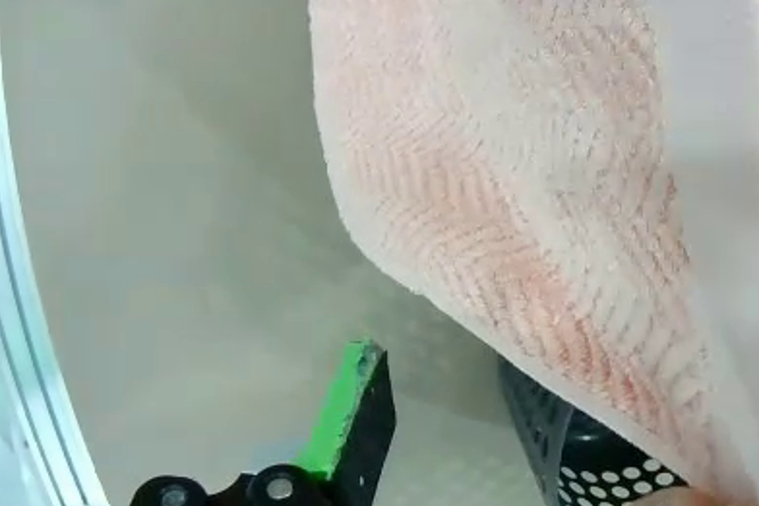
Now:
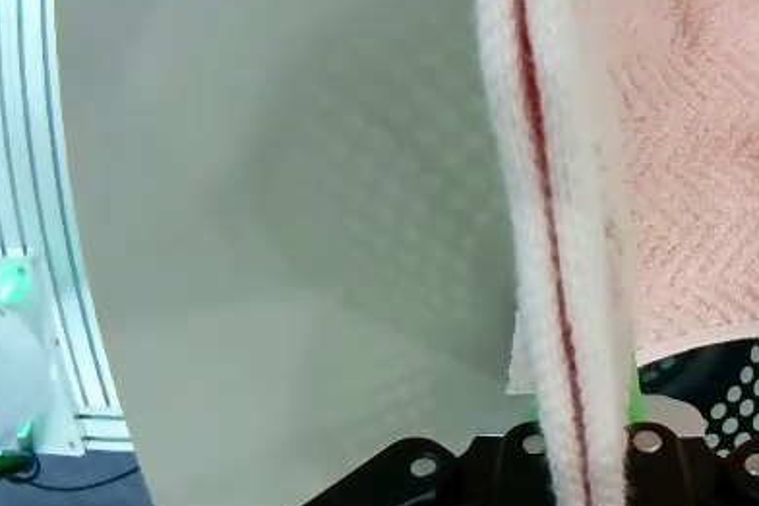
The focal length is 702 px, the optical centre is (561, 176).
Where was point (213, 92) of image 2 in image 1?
[175, 163]
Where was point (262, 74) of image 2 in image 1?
[222, 141]
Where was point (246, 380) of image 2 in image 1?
[235, 457]
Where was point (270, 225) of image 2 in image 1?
[243, 294]
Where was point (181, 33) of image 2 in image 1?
[136, 106]
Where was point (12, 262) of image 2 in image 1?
out of view
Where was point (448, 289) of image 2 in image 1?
[428, 338]
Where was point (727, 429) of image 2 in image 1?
hidden
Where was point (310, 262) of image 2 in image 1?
[288, 327]
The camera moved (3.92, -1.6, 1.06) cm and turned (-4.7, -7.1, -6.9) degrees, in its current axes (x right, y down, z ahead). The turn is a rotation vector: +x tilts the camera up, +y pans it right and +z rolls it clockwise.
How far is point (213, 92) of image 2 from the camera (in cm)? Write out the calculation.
In image 1: (175, 163)
Lens distortion: too large to triangulate
Depth ≈ 46.1 cm
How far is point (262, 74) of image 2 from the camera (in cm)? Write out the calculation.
In image 1: (222, 141)
Lens distortion: too large to triangulate
Depth ≈ 46.7 cm
